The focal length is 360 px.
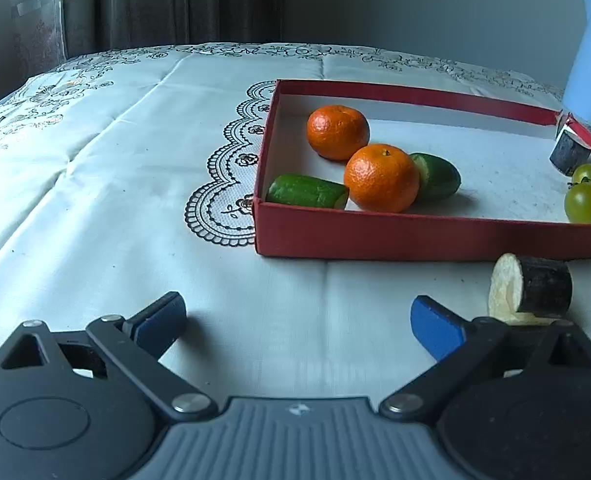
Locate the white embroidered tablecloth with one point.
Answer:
[89, 194]

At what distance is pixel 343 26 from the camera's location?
1.077m

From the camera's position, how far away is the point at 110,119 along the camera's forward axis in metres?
0.306

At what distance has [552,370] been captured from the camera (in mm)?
63

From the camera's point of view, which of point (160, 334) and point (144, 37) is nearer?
point (160, 334)

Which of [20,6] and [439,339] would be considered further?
[20,6]

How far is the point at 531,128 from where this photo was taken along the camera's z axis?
1.009 feet

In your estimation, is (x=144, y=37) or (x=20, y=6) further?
(x=144, y=37)

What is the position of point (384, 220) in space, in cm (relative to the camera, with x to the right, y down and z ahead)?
(4.0, -0.8, 16.0)

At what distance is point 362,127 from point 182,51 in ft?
1.287

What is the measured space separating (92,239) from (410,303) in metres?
0.173

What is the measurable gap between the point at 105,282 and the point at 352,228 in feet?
0.407

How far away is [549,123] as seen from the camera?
30.4cm

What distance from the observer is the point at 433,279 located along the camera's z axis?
17.5 centimetres

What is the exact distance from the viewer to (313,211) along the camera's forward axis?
6.26 inches

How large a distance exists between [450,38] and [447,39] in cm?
1.1

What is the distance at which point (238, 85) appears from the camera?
0.377 meters

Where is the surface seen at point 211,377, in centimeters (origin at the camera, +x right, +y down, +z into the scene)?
(-3.3, 5.4, 13.3)
